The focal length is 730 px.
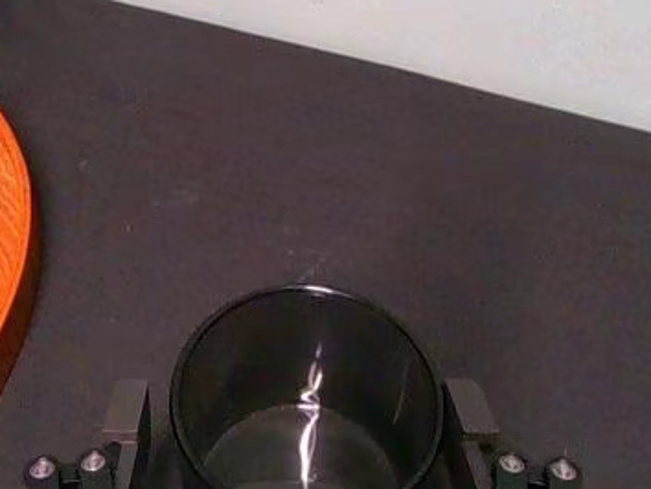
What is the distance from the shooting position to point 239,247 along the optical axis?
0.290 m

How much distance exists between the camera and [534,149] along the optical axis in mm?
345

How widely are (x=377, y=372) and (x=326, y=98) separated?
199 mm

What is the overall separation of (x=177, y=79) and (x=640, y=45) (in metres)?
0.225

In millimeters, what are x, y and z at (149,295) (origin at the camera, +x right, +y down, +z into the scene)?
(-66, 19, 270)

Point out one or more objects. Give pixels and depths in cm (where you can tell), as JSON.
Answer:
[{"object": "glass", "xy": [306, 442]}, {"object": "black table", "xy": [414, 193], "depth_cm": 31.9}]

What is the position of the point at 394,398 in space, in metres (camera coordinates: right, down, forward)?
(0.018, 0.040, 0.197)

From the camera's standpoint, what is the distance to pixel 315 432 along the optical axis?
21.2 centimetres

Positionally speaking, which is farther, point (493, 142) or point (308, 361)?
point (493, 142)

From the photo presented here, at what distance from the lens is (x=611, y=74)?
0.349m

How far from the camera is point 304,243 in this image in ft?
0.965

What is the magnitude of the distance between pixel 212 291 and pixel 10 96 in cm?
17.0

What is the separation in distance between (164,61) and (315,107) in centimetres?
9.1

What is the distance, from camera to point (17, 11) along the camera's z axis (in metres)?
0.415

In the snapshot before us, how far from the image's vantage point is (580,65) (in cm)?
35.1

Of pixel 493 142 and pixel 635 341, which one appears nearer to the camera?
pixel 635 341

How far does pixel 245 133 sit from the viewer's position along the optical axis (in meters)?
0.342

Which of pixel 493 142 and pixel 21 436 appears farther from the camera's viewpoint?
pixel 493 142
